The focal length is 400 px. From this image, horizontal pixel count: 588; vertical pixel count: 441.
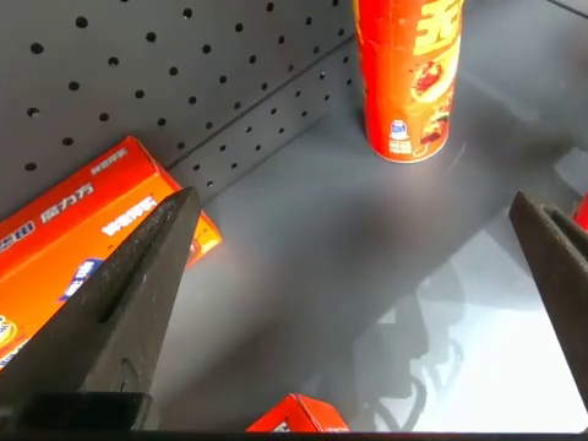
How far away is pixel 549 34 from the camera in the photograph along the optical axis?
1.112 feet

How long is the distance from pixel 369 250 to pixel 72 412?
0.235 meters

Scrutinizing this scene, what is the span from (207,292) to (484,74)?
0.951ft

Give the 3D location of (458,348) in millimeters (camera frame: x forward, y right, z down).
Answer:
(237, 101, 78)

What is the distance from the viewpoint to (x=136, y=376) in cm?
8.6

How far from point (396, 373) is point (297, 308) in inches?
3.01

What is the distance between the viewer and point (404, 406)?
0.227 meters

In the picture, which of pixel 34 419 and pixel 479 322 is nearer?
pixel 34 419

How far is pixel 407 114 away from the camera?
10.41 inches

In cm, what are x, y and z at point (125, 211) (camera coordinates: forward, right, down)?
(23.2, -9.3, -0.5)

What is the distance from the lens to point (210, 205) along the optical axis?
325mm

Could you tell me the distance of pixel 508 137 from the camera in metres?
0.300

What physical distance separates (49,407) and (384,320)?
217 mm

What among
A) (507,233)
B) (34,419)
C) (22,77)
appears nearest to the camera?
(34,419)

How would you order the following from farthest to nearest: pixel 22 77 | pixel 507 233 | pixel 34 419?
pixel 507 233 > pixel 22 77 > pixel 34 419

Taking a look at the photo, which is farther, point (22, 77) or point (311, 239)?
point (311, 239)

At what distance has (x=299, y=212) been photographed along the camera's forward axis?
0.308 metres

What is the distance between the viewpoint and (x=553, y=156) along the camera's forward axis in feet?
0.934

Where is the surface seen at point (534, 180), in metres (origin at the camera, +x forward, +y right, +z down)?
(0.279, 0.176, -0.029)

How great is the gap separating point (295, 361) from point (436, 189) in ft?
0.525

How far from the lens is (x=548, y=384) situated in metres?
0.218

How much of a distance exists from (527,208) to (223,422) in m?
0.218

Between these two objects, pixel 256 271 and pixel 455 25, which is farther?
pixel 256 271
